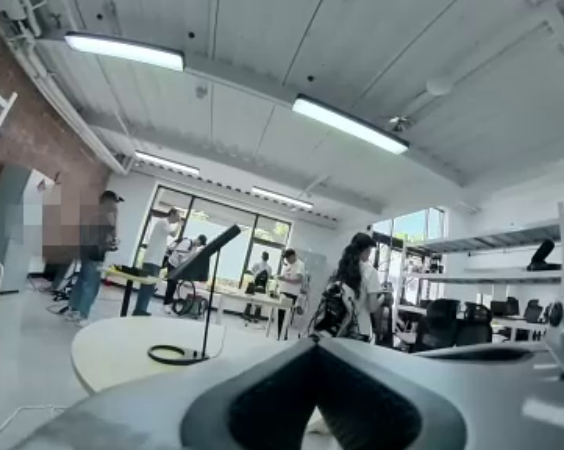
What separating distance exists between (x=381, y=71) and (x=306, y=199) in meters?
2.967

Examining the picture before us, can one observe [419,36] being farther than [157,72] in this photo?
No

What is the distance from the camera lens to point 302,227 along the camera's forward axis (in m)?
5.066

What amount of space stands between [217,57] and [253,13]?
0.575m

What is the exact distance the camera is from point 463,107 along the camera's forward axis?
1.517 m

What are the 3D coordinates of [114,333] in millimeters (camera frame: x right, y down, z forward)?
(-631, 407, 758)

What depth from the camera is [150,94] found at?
7.981 ft

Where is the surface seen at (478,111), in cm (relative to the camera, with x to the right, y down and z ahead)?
(166.8, -97.1, 149.0)

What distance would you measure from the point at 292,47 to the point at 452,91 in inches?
51.41

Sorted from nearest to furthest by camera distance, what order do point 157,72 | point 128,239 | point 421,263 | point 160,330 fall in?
point 160,330 → point 157,72 → point 421,263 → point 128,239

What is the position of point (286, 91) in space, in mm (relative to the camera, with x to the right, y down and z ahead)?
(25, -1185, 1911)

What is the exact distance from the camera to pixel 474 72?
1.187m

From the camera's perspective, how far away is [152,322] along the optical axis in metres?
1.034

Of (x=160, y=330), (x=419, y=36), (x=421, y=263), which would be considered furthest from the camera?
(x=421, y=263)

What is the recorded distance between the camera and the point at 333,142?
2.654 meters

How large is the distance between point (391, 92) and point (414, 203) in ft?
6.799

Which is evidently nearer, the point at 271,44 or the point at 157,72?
the point at 271,44

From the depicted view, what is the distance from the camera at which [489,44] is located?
3.089ft

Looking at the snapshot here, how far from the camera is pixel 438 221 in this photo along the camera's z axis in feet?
17.324

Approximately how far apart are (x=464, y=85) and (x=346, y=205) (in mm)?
2743

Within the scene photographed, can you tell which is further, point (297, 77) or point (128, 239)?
point (128, 239)

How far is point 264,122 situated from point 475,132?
2235 millimetres

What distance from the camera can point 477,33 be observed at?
0.923 m
